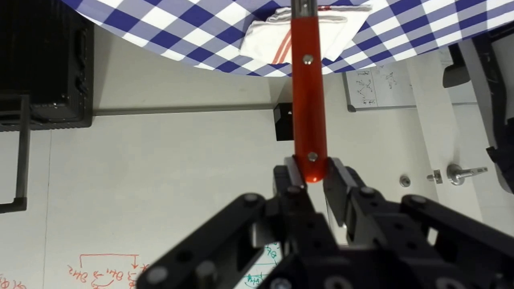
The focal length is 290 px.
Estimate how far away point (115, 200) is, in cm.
116.7
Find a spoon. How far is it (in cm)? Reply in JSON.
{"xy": [308, 100], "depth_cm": 16.2}
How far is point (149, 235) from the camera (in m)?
1.157
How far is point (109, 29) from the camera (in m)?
0.479
